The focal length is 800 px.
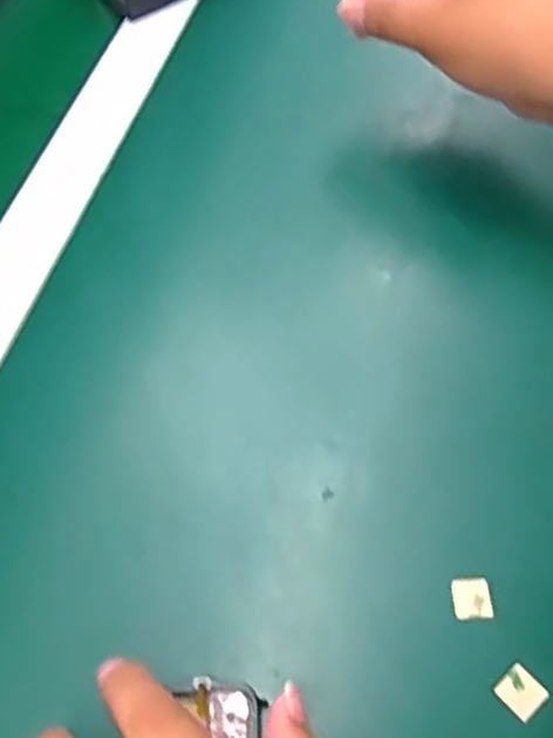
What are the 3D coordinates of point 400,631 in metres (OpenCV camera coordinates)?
(0.052, 0.111, 0.342)

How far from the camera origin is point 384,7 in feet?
1.359

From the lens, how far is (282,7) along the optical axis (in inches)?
21.62

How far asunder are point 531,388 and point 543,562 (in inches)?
3.61

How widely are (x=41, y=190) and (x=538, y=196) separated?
0.965 feet

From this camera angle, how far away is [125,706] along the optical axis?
27.6cm

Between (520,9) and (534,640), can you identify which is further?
(520,9)

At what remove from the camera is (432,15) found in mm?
399

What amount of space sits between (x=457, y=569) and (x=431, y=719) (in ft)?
0.205

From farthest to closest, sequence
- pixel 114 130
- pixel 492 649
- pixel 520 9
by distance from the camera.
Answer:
1. pixel 114 130
2. pixel 520 9
3. pixel 492 649

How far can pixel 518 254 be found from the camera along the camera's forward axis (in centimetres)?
44.9

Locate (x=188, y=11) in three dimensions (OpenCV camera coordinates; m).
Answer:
(-0.062, -0.250, 0.546)

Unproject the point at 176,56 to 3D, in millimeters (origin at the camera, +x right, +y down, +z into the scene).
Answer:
(-68, -212, 534)

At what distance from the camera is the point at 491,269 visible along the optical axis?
17.66 inches

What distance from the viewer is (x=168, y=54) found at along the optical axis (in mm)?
532

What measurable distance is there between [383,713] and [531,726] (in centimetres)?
5.8

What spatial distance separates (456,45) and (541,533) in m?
0.243

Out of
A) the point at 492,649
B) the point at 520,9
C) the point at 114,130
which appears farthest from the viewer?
the point at 114,130

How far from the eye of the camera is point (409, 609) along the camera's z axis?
34.7cm

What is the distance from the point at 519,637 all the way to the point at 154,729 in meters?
0.160

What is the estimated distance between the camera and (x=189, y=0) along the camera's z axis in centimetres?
54.6

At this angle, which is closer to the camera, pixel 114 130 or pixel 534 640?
pixel 534 640
